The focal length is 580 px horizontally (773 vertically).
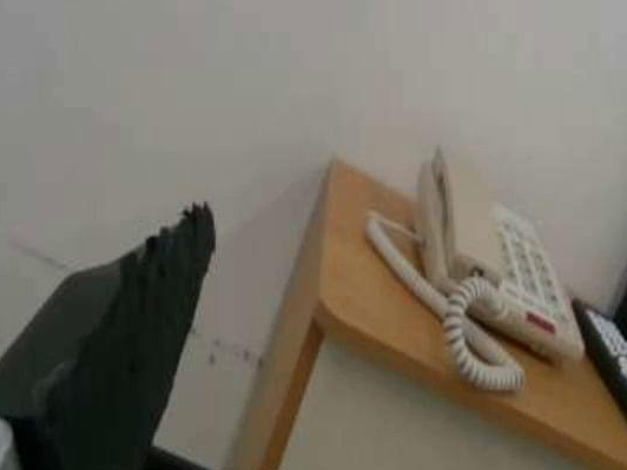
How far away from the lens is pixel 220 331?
0.803 metres

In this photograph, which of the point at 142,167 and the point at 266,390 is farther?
the point at 142,167

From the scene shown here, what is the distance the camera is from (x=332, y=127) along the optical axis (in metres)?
0.720

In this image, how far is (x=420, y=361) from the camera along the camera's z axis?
42.0cm

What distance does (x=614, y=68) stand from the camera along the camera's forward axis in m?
0.678

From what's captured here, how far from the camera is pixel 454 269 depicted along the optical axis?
0.483 m

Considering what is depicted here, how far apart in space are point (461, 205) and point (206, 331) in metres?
0.402

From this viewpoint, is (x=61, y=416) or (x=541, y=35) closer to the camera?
(x=61, y=416)

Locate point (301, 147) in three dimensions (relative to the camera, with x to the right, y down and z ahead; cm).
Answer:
(-1.2, -8.2, 73.0)

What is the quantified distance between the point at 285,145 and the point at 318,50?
0.097m

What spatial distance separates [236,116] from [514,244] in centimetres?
35.1

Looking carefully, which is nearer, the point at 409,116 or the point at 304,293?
the point at 304,293

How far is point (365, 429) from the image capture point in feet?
1.477

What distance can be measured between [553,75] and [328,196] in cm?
31.2

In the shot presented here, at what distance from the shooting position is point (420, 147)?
722mm

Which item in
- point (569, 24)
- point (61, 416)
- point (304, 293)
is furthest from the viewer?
point (569, 24)

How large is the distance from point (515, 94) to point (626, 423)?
33.2cm

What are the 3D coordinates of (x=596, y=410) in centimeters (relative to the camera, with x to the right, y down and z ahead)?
(25.4, 11.9, 48.9)

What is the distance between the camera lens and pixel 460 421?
1.445 feet

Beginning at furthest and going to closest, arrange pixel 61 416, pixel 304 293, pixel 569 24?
pixel 569 24 → pixel 304 293 → pixel 61 416

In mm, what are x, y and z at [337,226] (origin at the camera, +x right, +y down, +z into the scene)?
(25, -6, 556)

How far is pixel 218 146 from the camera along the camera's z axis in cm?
73.5

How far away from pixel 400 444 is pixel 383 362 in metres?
0.065
